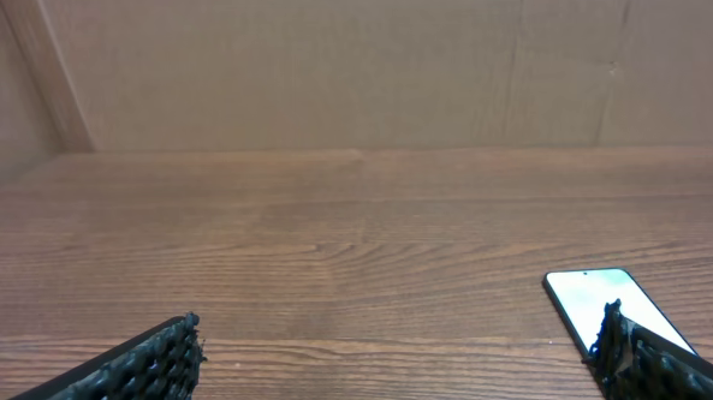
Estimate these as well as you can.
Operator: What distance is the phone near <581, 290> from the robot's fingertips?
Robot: Roughly 290 millimeters.
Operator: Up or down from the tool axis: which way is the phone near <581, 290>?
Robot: Down.
